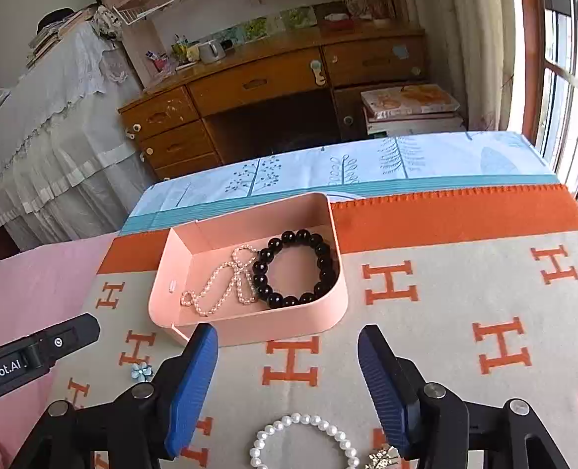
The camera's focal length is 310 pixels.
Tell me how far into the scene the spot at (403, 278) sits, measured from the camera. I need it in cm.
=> 26
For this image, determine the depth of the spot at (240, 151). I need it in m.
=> 1.34
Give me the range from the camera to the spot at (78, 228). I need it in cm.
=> 142
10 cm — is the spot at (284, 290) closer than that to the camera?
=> No
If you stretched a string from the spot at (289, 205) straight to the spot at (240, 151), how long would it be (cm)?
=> 111
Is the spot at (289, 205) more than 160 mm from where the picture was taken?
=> Yes
